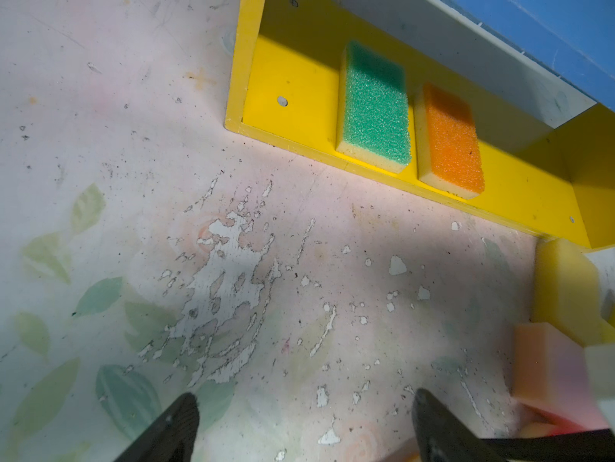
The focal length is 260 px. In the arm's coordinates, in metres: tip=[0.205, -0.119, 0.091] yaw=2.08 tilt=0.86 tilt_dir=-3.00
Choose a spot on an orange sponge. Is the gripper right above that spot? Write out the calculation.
Orange sponge: at (453, 139)
Where the gripper would land: (249, 377)
Gap right in the picture ≈ 0.196 m
Gap up in the picture ≈ 0.210 m
Picture right, in the arm's axes = (cos(yaw), sin(yaw)) = (cos(2.08), sin(2.08)) = (-0.487, 0.873)
Picture up, in the arm's axes = (-sin(yaw), cos(yaw)) = (-0.873, -0.487)
Move = gap right × picture right + gap up × picture up = 0.196 × (-0.487, 0.873) + 0.210 × (-0.873, -0.487) = (-0.279, 0.069) m
Goal = tip + move = (0.205, -0.119) + (-0.279, 0.069) = (-0.074, -0.050) m
Distance to move = √((-0.279)² + 0.069²) = 0.287 m
Lined up (within 0.02 m)? 0.287 ≥ 0.02, so no
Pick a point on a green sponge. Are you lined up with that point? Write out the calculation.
Green sponge: at (377, 108)
Where the gripper would land: (249, 377)
Gap right in the picture ≈ 0.099 m
Gap up in the picture ≈ 0.215 m
Picture right, in the arm's axes = (cos(yaw), sin(yaw)) = (cos(2.08), sin(2.08)) = (-0.487, 0.873)
Picture up, in the arm's axes = (-sin(yaw), cos(yaw)) = (-0.873, -0.487)
Move = gap right × picture right + gap up × picture up = 0.099 × (-0.487, 0.873) + 0.215 × (-0.873, -0.487) = (-0.236, -0.018) m
Goal = tip + move = (0.205, -0.119) + (-0.236, -0.018) = (-0.031, -0.137) m
Distance to move = √((-0.236)² + (-0.018)²) = 0.237 m
Lined up (within 0.02 m)? 0.237 ≥ 0.02, so no
